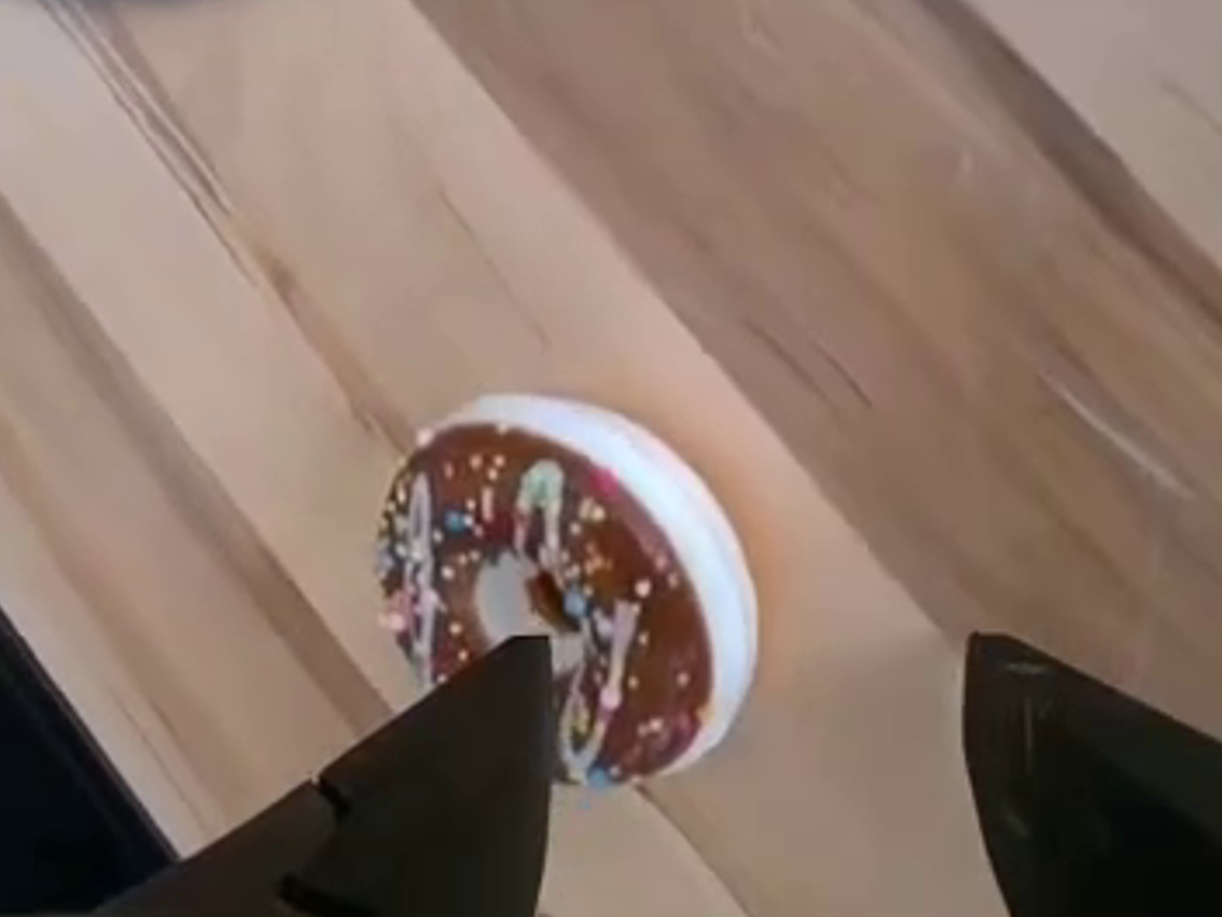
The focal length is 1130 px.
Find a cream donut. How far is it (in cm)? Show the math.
Position in the image: (557, 536)
Endpoints: (399, 471), (744, 692)
Size in pixels = sqrt((744 - 399)^2 + (692 - 471)^2) = 410 px
True size ≈ 4.8 cm
Distance = focal length * true size / size in pixels = 1130 * 4.8 / 410 = 13.2 cm
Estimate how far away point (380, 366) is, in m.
0.163
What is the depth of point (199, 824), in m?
0.239
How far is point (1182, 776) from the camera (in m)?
0.074
